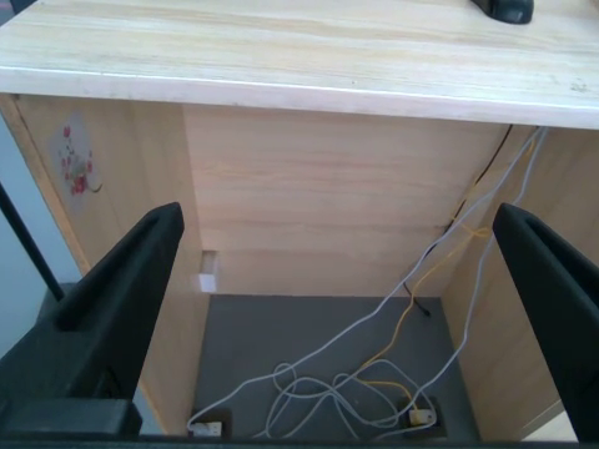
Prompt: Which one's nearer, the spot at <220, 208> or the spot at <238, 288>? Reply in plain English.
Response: The spot at <220, 208> and the spot at <238, 288> differ in depth, and the closer of them is the spot at <220, 208>.

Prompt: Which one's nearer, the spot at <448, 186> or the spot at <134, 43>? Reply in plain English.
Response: The spot at <448, 186> and the spot at <134, 43> differ in depth, and the closer of them is the spot at <134, 43>.

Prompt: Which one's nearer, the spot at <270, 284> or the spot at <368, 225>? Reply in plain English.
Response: The spot at <270, 284> and the spot at <368, 225> differ in depth, and the closer of them is the spot at <368, 225>.

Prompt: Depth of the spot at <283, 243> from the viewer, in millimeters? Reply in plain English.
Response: The estimated depth of the spot at <283, 243> from the camera is 1125 mm.

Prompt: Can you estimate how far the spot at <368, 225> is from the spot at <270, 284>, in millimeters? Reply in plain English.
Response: In the real scene, the spot at <270, 284> and the spot at <368, 225> are separated by 363 mm, point to point.

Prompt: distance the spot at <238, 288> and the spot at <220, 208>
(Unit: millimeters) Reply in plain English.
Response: From the spot at <238, 288> to the spot at <220, 208> it is 323 mm.

